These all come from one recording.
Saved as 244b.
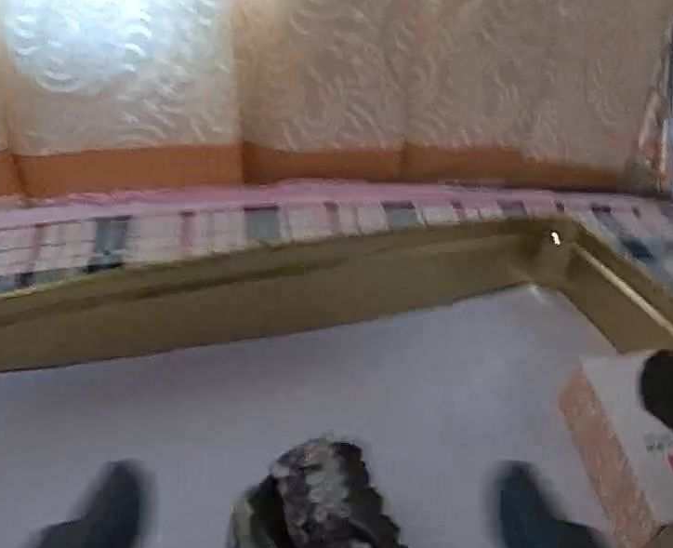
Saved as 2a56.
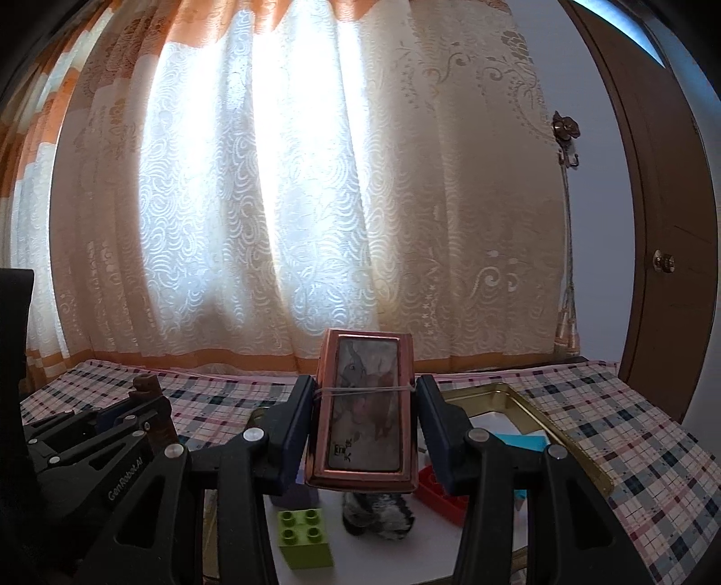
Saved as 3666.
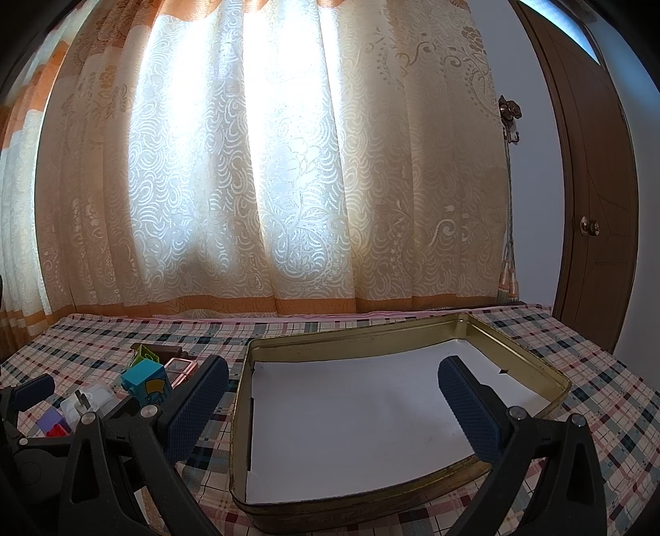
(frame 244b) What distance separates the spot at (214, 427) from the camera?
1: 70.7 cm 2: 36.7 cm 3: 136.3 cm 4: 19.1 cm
4
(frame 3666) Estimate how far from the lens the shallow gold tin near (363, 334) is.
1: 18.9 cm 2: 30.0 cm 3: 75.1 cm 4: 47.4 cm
2
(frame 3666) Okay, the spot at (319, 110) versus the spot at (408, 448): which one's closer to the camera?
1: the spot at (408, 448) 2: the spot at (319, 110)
1
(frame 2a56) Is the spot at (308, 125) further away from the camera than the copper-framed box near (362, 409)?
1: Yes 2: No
1
